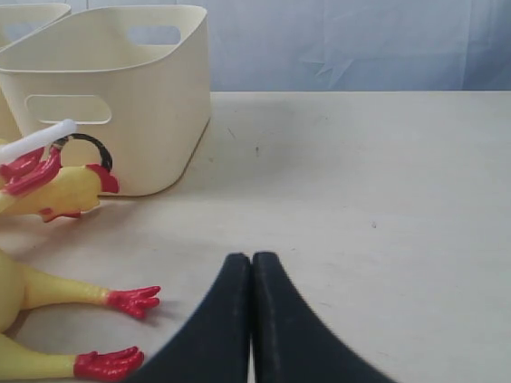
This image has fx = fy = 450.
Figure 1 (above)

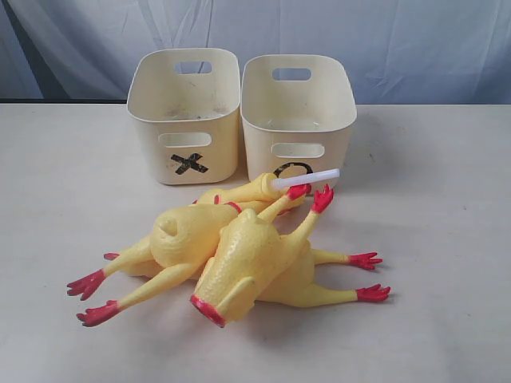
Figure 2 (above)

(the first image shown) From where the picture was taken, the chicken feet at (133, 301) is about 13.2 inches away.
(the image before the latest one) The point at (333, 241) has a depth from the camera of 15.6 inches.
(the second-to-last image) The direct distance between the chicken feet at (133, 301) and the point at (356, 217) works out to 8.4 inches.
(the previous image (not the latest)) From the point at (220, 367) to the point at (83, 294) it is 12.2 inches.
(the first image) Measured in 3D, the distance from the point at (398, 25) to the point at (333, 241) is 18.5 inches.
